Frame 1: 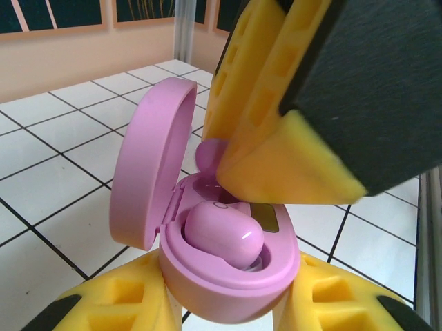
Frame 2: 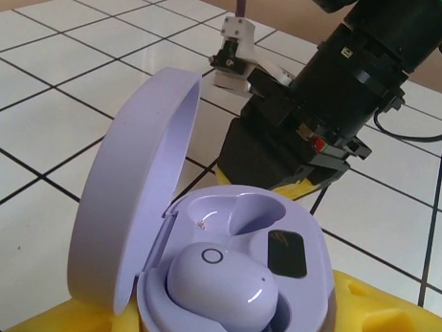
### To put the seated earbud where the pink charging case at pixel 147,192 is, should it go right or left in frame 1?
left

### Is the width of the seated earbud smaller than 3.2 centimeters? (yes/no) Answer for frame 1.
yes

